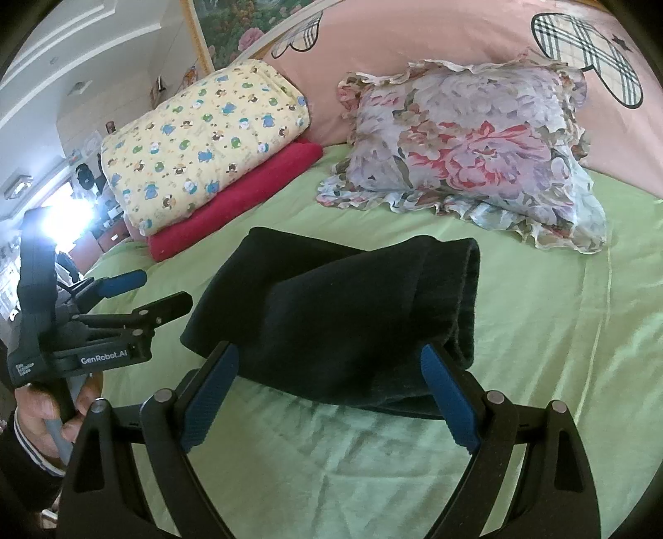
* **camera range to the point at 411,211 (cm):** 33
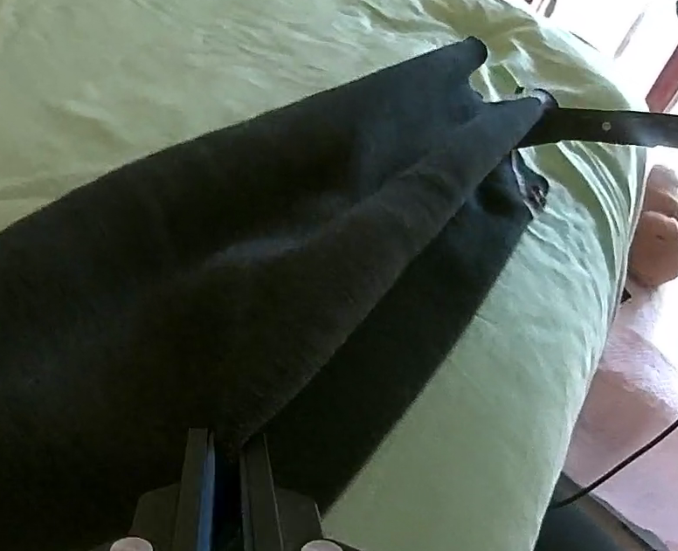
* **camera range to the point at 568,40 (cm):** 52
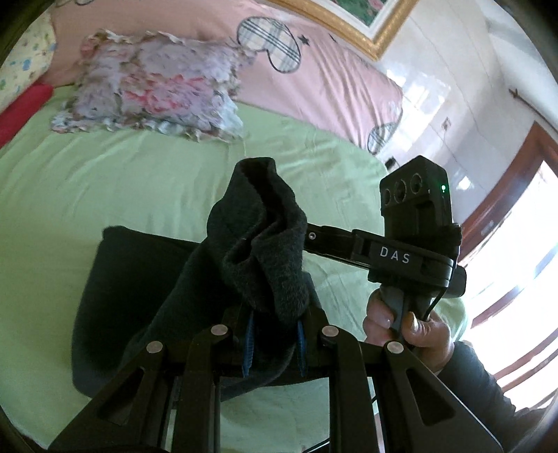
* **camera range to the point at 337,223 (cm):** 41
